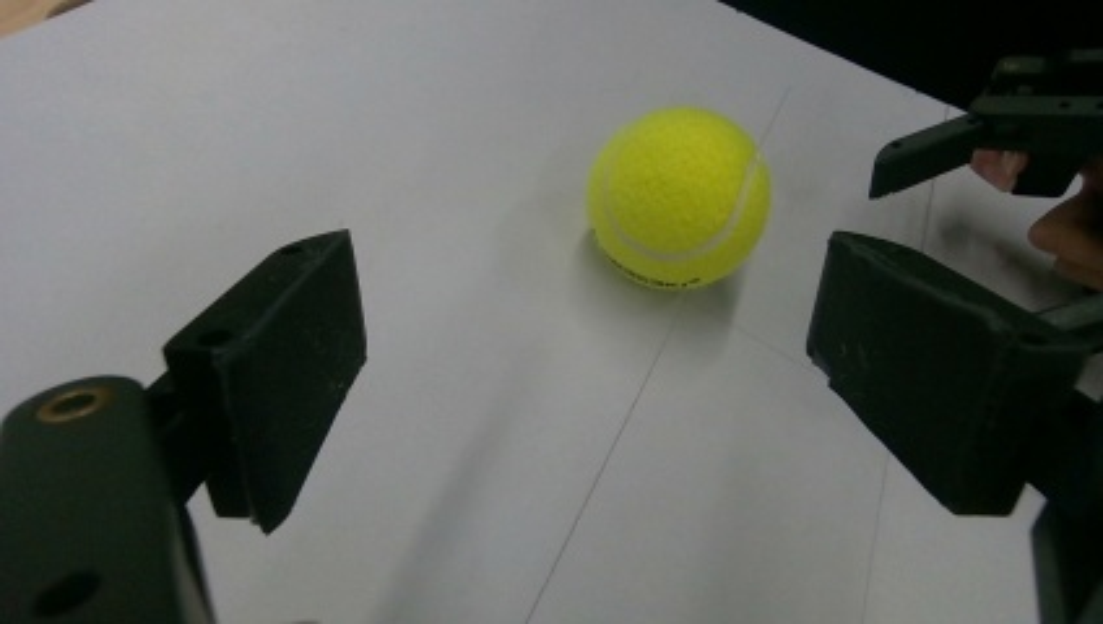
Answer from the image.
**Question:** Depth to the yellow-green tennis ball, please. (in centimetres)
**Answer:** Roughly 18.2 centimeters

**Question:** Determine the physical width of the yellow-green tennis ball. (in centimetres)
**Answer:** Roughly 6.1 centimeters

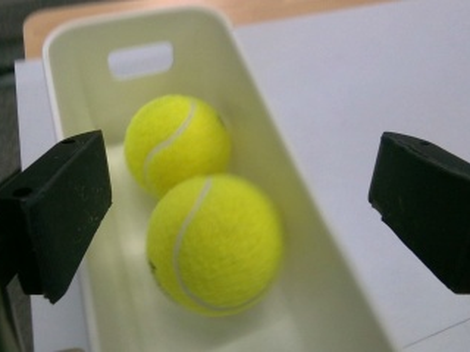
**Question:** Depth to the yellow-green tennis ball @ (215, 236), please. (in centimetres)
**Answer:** Roughly 14.0 centimeters

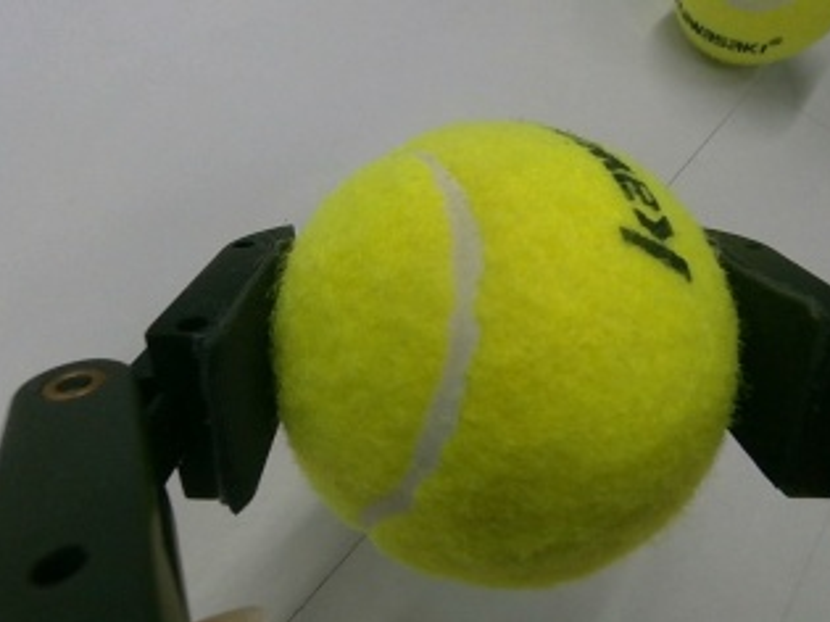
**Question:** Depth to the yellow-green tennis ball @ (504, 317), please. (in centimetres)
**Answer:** Roughly 6.6 centimeters

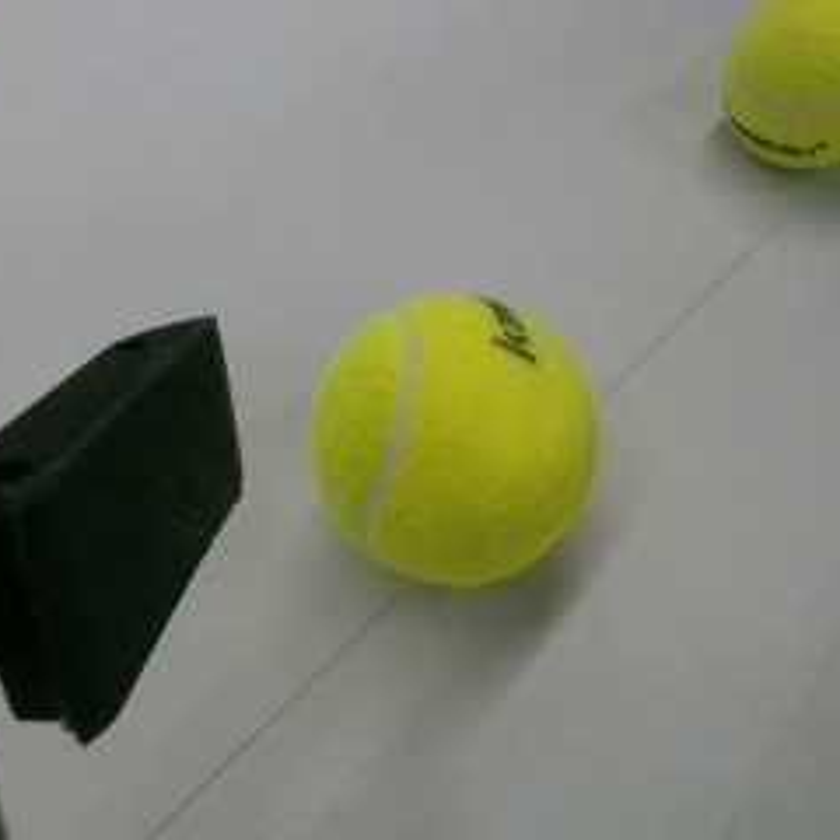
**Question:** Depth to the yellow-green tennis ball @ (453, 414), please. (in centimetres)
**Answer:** Roughly 14.6 centimeters

